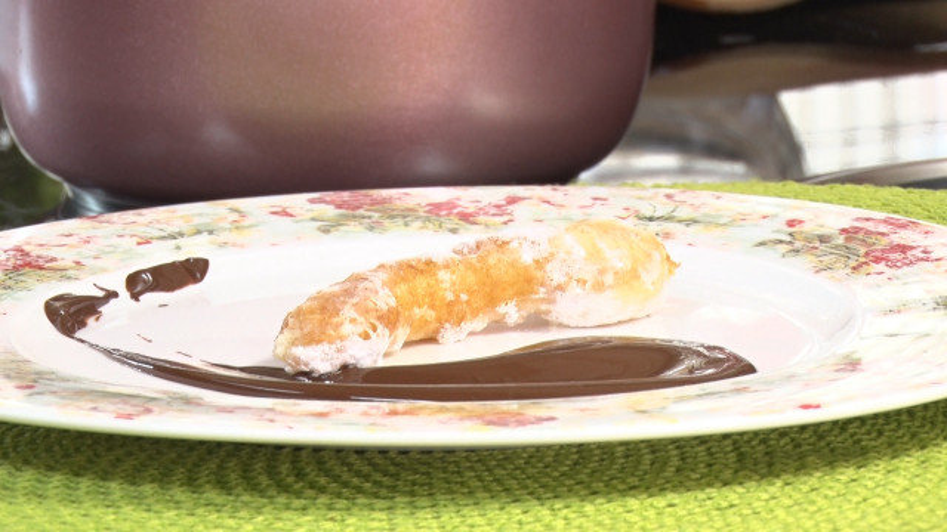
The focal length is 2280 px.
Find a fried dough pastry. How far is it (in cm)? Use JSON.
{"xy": [478, 294], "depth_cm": 59.3}
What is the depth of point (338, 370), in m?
0.549
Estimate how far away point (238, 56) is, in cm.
79.6
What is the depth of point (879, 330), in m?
0.552
